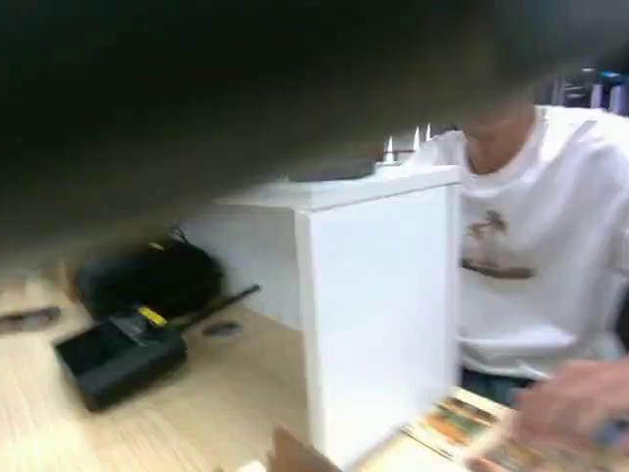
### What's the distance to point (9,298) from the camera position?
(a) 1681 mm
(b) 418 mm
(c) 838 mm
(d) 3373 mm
(c) 838 mm

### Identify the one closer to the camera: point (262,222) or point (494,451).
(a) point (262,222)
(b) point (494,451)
(b) point (494,451)

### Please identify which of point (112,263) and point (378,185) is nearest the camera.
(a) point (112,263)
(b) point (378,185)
(b) point (378,185)

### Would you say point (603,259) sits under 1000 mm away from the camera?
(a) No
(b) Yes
(b) Yes

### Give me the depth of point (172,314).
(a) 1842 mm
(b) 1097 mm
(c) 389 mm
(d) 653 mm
(d) 653 mm

